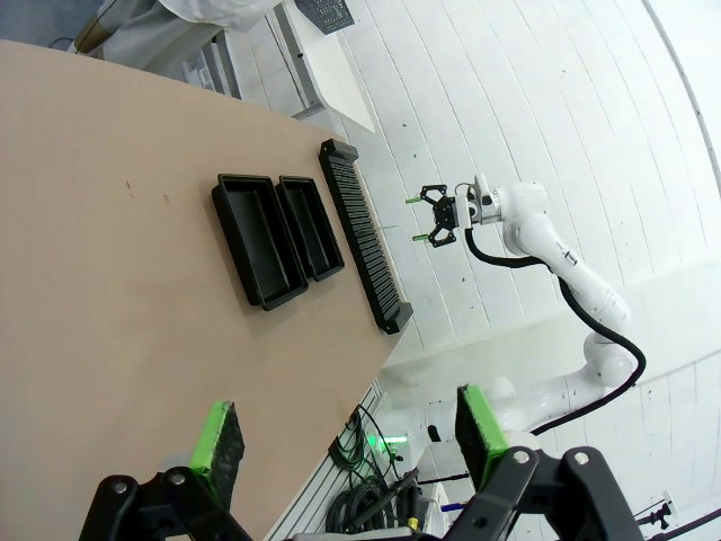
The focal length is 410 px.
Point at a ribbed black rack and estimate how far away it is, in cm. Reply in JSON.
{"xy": [391, 312], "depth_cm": 97.0}
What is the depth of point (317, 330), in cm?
67.1
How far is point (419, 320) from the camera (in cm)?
216.4
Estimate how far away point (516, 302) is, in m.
2.007
